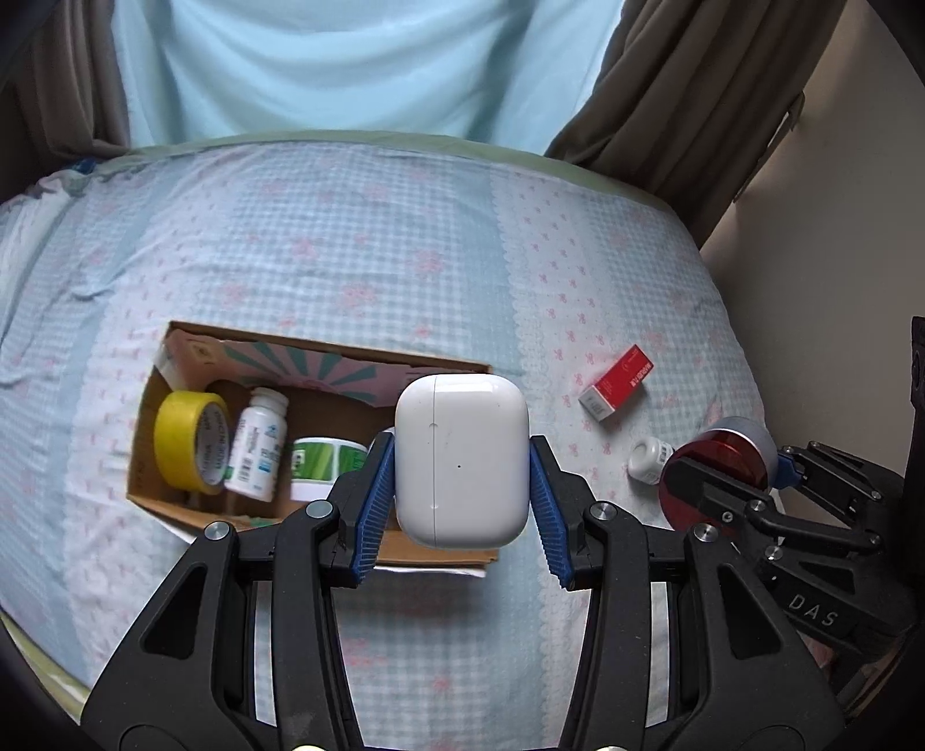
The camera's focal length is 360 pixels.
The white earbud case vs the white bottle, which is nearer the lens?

The white earbud case.

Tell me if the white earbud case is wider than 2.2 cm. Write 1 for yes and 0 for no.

1

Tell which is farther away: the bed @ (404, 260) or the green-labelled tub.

The bed.

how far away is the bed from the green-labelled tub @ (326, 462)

29.1 cm.

